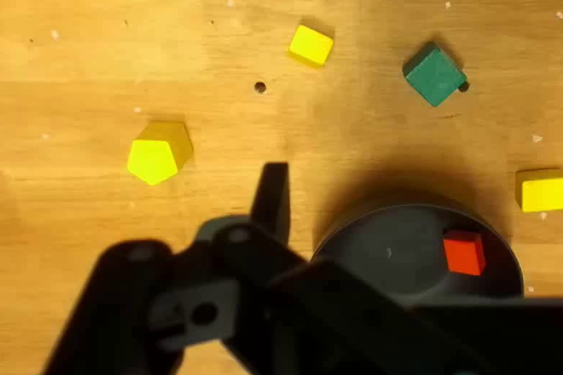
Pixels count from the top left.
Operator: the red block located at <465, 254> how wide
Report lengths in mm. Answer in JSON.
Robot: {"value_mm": 31}
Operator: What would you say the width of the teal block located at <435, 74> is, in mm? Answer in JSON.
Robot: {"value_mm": 36}
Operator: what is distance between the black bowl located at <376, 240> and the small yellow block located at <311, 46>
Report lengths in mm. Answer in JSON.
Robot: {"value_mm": 183}
